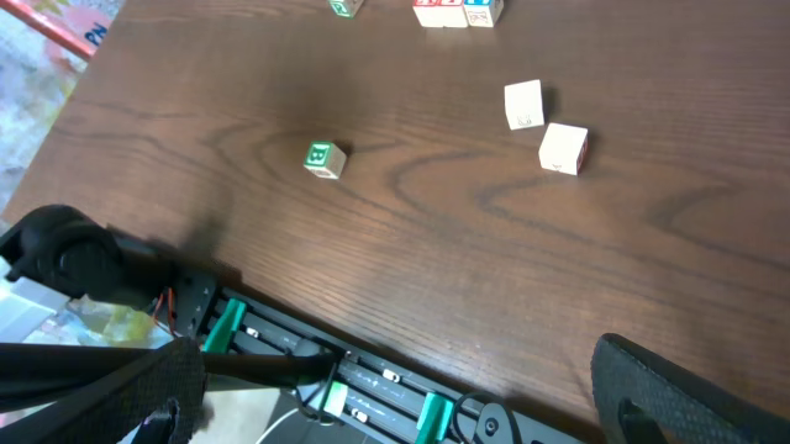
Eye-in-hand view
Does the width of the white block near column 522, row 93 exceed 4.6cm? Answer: No
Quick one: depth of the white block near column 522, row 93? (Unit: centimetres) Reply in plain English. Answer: Roughly 34.9cm.
